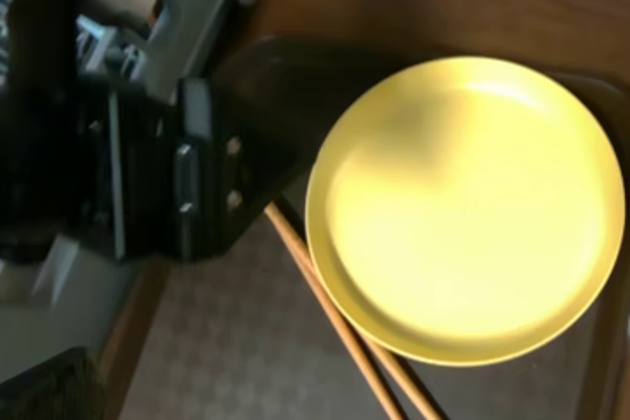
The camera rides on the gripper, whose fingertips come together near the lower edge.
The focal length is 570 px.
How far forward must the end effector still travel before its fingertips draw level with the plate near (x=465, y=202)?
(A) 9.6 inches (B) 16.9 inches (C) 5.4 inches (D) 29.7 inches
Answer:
(A)
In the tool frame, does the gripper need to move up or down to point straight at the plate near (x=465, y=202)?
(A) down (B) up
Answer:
(A)
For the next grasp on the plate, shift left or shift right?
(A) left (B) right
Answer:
(B)
